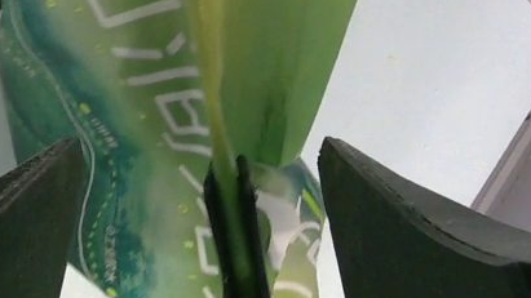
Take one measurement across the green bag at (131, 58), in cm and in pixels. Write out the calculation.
True size ≈ 12.8 cm
Edges: (0, 33), (321, 95)
Size in the image = √((321 - 0)² + (95 - 33)²) = 327 px
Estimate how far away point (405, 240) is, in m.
0.088
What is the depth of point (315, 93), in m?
0.196
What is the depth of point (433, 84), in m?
0.405
